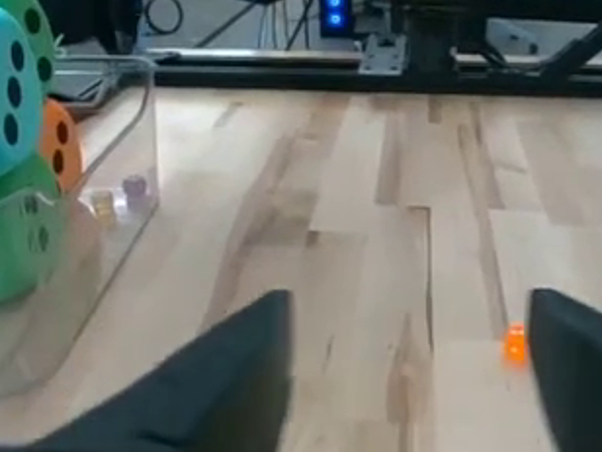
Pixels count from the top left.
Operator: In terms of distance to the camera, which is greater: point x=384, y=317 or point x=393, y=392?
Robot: Point x=384, y=317.
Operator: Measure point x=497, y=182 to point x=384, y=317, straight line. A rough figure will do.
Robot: ~205 mm.
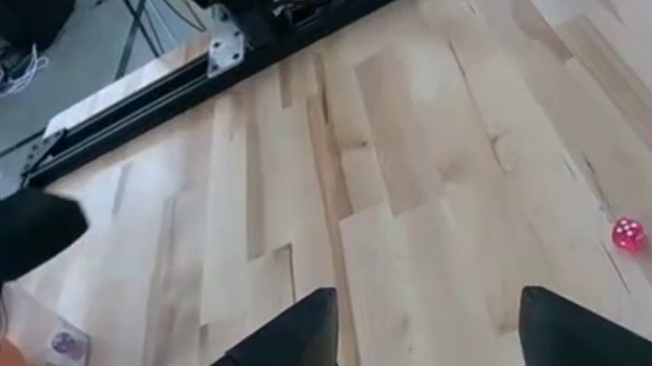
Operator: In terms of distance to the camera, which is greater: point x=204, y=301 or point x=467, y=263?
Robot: Point x=204, y=301.
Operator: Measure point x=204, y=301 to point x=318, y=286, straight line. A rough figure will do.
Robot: ~109 mm.
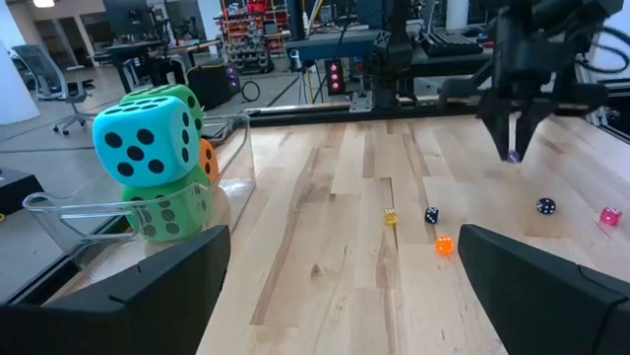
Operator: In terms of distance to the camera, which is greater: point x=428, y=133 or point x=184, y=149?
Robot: Point x=428, y=133.
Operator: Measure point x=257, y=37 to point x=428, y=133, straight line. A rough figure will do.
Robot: ~4501 mm.
